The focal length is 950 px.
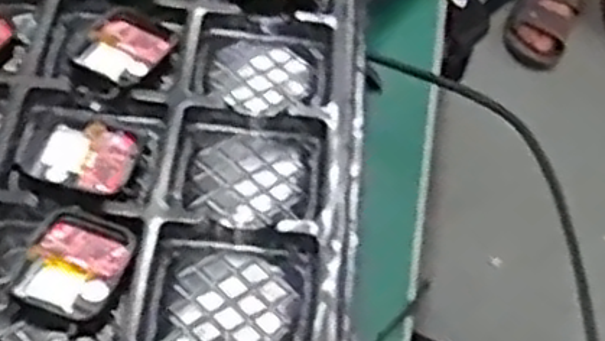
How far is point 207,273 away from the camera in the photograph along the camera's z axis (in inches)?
14.02

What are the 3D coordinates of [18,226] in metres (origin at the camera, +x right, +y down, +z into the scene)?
(-0.109, 0.021, 0.361)

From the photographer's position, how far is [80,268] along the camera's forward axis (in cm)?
34.7

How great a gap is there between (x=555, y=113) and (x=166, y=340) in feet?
4.087

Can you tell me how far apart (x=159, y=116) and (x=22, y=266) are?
0.299ft

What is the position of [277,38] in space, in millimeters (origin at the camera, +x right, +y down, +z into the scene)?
(-11, -61, 438)

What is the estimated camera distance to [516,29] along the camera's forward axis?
5.153 ft

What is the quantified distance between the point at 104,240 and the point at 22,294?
0.035 metres

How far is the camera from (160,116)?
1.313 ft

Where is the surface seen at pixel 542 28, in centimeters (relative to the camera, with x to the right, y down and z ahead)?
(39.3, -23.5, 157.7)

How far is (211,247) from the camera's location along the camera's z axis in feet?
1.204

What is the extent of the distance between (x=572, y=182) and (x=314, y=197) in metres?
1.109

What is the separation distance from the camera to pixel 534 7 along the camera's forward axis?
5.159 feet

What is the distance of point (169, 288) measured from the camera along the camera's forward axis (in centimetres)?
35.2

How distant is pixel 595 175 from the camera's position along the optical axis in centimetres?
142.6

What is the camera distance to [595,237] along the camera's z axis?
1.398 meters
